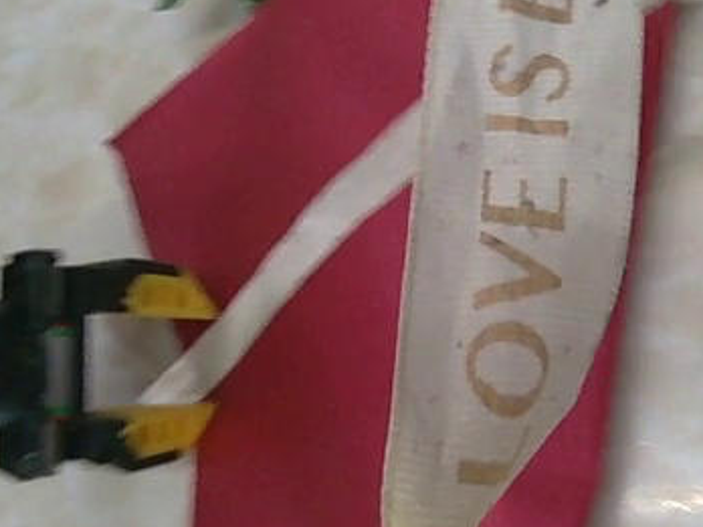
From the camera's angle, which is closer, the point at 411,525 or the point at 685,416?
the point at 411,525

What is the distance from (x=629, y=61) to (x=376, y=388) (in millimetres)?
274

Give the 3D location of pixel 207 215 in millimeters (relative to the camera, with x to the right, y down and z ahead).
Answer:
(-75, -25, 431)

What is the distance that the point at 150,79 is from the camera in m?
0.54

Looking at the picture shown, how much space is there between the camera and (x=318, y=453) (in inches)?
13.99

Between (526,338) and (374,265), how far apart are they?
0.28 m

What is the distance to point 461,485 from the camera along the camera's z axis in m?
0.08

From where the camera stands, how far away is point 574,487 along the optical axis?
29.4cm

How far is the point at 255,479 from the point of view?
369 millimetres

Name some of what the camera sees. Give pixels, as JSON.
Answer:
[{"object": "ribbon", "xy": [518, 186]}]

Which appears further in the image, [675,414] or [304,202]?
[304,202]

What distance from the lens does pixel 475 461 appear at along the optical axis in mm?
78

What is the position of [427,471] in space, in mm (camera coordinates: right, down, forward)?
(8, 21, 79)

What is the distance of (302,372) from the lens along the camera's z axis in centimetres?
37.1

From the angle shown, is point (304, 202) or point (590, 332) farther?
point (304, 202)

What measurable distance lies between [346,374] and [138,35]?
31.1 cm

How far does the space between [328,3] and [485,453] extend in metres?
0.35

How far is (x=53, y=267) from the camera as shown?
0.35 m
